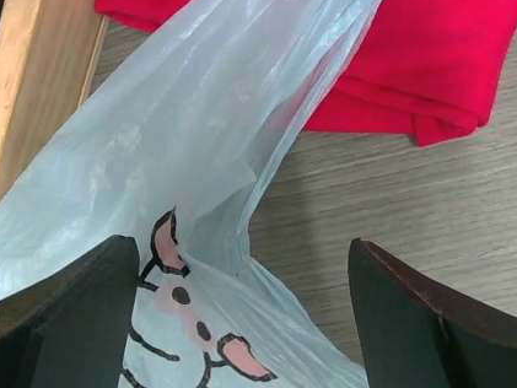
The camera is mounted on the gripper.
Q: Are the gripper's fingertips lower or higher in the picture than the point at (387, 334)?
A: higher
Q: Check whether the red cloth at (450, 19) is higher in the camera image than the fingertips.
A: yes
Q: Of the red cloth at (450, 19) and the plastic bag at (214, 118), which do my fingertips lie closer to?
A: plastic bag
